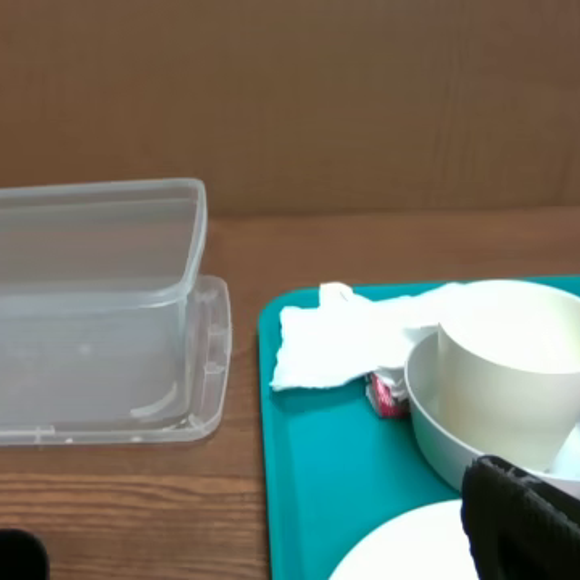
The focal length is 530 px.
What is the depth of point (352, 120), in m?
0.556
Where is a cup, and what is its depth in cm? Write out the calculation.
Pixel: (527, 339)
Opposite edges: (473, 444), (552, 287)
Apparent span = √((552 − 473)² + (444 − 287)²) = 176 px
Real span ≈ 8.9 cm
Depth = focal length × real span ÷ apparent span = 530 × 8.9 ÷ 176 = 26.8 cm
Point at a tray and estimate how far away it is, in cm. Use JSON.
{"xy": [348, 474], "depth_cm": 28.9}
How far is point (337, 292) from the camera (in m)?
0.415
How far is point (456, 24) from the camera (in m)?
0.499
